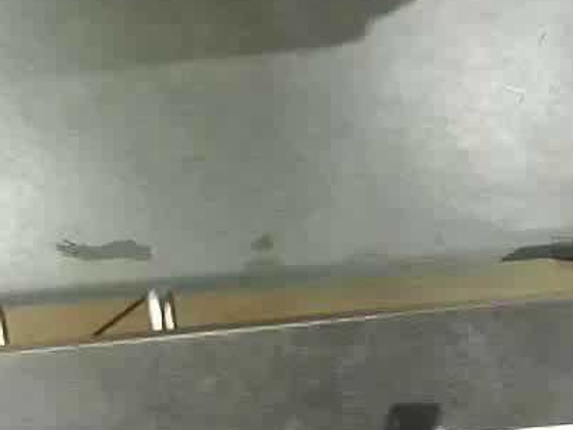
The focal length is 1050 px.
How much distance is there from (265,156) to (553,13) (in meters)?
0.407

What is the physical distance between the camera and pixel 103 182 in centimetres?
131.5

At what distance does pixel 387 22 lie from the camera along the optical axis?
133.2cm

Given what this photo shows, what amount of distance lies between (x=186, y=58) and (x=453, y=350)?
910mm

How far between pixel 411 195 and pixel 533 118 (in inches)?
7.38

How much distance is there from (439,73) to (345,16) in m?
0.130

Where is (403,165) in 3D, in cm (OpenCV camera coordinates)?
(14.5, -6.3, 132.7)

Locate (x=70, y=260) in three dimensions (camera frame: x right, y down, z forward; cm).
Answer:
(-24.1, 5.6, 131.0)

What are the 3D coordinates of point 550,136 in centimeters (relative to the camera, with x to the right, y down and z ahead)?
(33.6, -10.4, 133.5)

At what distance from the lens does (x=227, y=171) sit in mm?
1320

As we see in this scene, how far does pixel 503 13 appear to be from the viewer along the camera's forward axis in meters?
1.336

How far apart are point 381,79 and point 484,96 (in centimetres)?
13.1

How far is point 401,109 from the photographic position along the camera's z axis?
1.329 metres

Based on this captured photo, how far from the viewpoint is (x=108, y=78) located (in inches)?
51.99

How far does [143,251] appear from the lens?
131.4 centimetres

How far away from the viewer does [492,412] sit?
0.465m

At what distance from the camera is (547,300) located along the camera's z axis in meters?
0.466
